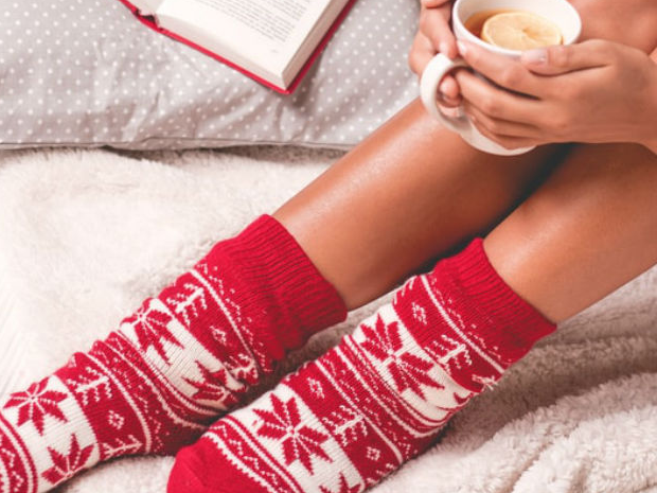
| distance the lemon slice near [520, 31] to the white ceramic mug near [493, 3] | 1.2 inches. |
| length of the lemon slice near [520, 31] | 2.0 inches. |
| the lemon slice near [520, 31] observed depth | 35.1 inches. |
